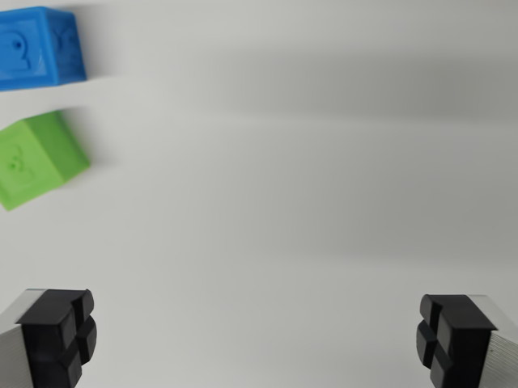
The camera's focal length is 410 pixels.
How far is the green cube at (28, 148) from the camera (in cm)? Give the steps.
True size ≈ 5.3 cm
Edges: (16, 123), (48, 190)
Size in the image = √((48 - 16)² + (190 - 123)²) = 74 px
Depth = focal length · true size / size in the image = 410 · 5.3 / 74 = 29.4 cm
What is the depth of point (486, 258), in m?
0.386
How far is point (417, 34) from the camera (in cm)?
32.7
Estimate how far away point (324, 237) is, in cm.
38.1
